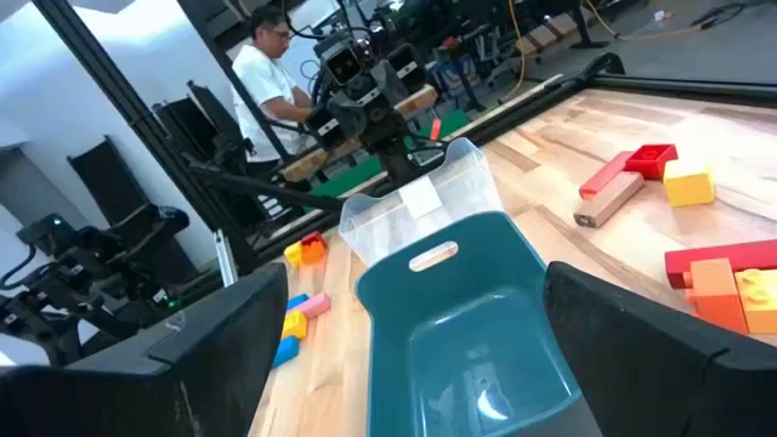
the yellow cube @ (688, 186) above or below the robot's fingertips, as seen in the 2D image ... above
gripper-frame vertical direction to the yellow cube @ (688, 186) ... down
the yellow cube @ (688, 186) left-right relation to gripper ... right
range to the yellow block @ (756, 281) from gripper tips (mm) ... 235
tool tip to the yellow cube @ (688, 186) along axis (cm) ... 22.0
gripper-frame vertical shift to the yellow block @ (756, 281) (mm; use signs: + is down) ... 59
